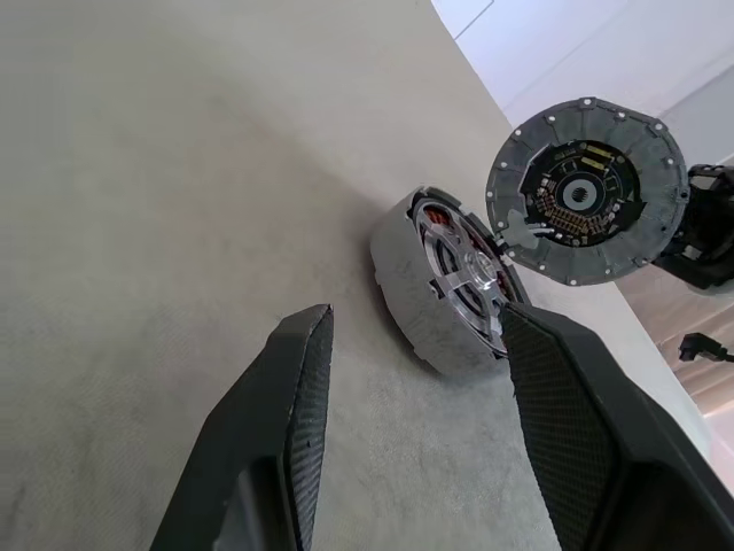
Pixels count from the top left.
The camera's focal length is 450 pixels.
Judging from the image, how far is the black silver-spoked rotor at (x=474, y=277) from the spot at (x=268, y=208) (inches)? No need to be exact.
4 inches.
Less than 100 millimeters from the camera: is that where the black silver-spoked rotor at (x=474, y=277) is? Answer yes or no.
No.
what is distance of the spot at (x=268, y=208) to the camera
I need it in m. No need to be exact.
0.18 meters.
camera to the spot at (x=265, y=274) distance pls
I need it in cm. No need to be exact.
16 centimeters.
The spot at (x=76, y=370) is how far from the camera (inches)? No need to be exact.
4 inches.
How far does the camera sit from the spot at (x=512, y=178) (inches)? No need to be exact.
9 inches.
